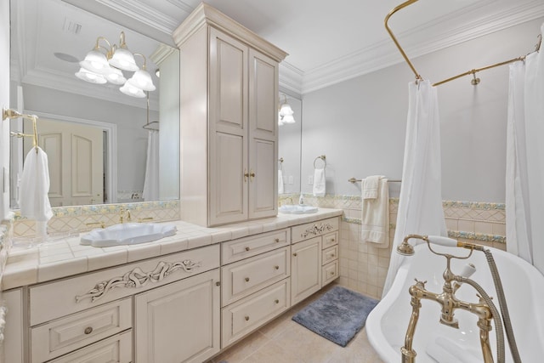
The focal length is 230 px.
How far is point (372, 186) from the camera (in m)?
2.332
